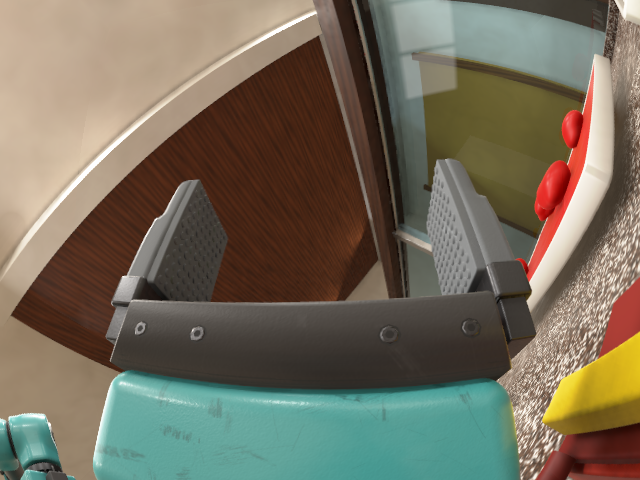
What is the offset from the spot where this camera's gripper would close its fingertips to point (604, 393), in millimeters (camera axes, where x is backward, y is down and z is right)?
(77, 59, 80)

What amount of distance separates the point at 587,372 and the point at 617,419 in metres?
0.03

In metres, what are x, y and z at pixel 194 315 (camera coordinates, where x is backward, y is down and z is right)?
(-0.070, 0.018, -0.031)

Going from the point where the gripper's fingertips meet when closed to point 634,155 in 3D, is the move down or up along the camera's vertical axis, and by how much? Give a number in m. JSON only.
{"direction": "up", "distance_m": 0.106}

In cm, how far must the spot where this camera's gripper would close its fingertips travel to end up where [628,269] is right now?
32.7

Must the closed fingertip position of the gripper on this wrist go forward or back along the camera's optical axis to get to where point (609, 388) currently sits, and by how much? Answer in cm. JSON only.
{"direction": "back", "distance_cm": 7.8}

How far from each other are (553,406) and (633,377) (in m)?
0.06

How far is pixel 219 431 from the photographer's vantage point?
0.05 m

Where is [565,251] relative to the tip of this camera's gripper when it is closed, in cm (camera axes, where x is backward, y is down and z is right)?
(-28.0, 3.5, 41.2)

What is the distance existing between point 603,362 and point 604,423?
0.065 ft

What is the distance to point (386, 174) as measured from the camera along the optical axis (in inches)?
64.74

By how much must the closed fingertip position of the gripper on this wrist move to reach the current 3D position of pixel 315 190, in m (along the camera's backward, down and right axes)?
(-3.112, -0.503, -0.047)

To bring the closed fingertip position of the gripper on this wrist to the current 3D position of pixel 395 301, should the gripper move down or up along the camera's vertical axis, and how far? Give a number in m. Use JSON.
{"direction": "down", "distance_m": 0.029}

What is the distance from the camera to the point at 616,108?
1.469 feet

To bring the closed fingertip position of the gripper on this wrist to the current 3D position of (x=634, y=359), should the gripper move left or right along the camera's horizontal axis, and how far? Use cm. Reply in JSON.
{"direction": "right", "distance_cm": 8.1}

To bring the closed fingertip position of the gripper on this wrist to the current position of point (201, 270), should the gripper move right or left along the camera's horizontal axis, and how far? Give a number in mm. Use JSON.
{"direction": "left", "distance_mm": 48}

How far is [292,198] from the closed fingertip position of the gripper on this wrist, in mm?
2946

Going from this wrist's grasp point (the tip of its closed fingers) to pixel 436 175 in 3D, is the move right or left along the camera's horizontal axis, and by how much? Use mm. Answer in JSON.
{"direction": "right", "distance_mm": 45}

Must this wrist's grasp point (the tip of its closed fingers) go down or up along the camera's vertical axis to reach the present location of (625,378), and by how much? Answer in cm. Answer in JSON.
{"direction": "down", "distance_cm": 5.1}

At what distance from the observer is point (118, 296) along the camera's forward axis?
0.274 feet
